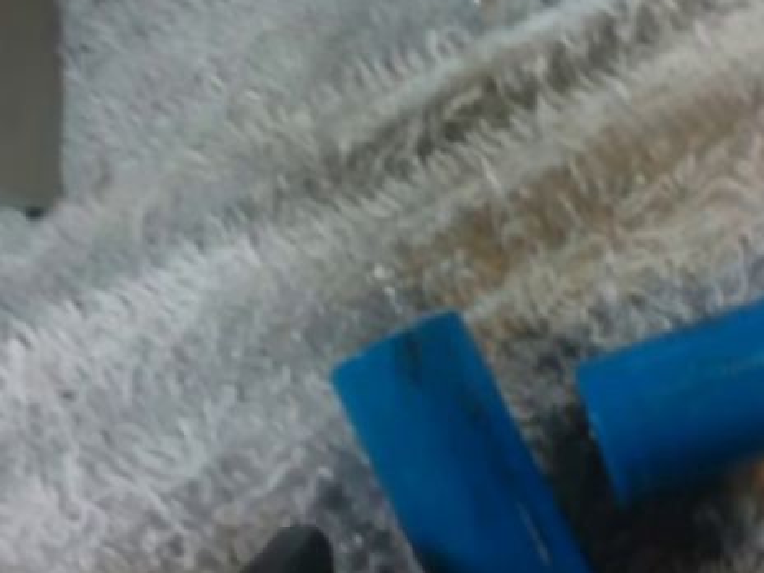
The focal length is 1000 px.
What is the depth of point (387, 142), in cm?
13.3
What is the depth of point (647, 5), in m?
0.133
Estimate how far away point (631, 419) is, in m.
0.118
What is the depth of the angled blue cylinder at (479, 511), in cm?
12.2
